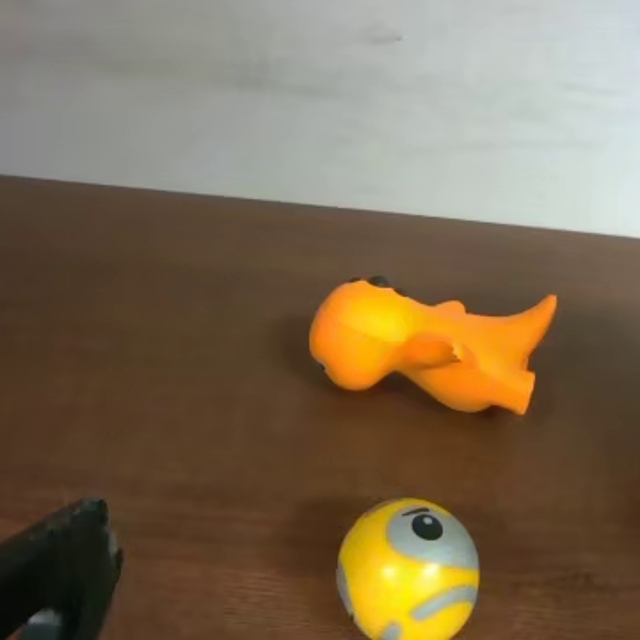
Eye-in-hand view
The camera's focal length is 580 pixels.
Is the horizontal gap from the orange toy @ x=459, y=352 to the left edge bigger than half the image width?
yes

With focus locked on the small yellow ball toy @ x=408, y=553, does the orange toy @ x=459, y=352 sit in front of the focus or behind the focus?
behind the focus

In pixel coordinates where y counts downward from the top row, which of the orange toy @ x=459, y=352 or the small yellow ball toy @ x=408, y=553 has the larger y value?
the small yellow ball toy

